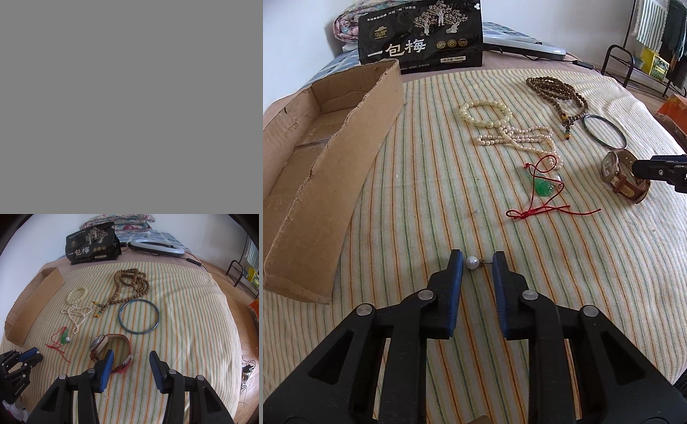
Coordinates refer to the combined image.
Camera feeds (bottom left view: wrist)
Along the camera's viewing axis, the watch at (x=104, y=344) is 13.9 centimeters out.
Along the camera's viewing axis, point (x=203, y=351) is 13.1 centimeters out.
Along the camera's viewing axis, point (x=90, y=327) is 16.3 centimeters out.
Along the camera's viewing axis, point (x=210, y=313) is 16.3 centimeters out.
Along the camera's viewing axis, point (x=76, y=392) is 11.3 centimeters out.
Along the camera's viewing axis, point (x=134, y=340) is 14.9 centimeters out.
